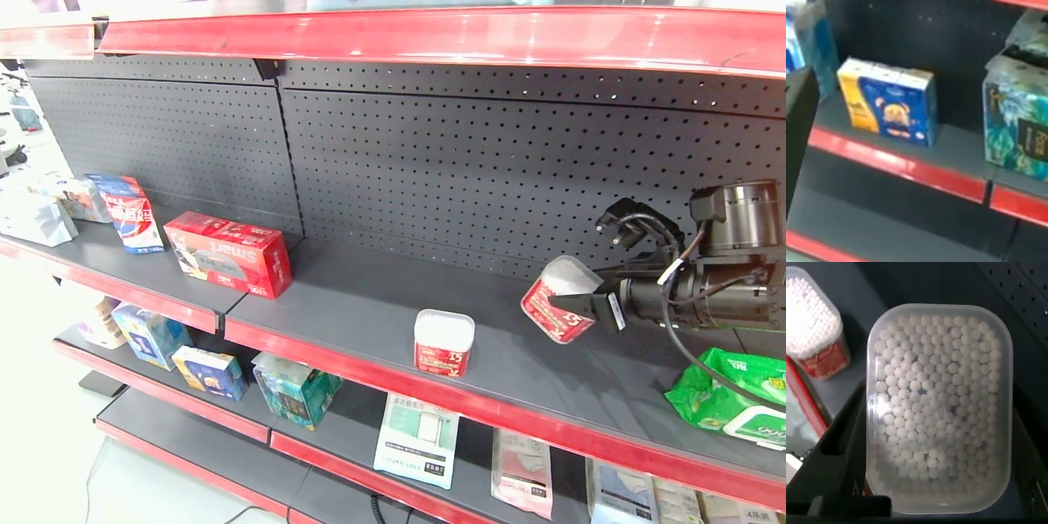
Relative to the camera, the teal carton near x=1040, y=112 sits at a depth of 68.2 centimetres.
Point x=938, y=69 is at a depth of 100.3 centimetres.
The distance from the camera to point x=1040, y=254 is 107.5 centimetres.
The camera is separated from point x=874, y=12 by 102.4 centimetres.
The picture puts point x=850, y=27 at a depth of 108.5 centimetres.
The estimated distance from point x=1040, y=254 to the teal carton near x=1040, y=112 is 50.6 centimetres.
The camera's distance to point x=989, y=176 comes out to 80.2 centimetres.
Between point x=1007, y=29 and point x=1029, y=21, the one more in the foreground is point x=1029, y=21.
